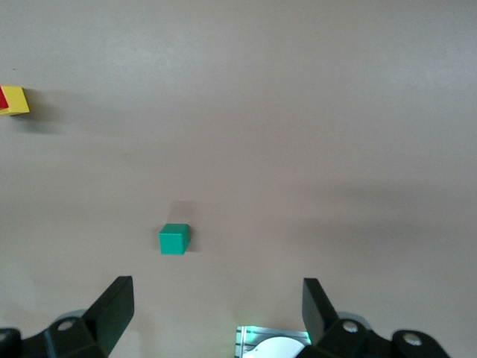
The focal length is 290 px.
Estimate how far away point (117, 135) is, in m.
0.586
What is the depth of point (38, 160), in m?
0.611
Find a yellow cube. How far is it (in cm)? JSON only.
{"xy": [19, 101], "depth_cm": 55.9}
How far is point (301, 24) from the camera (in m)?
0.512
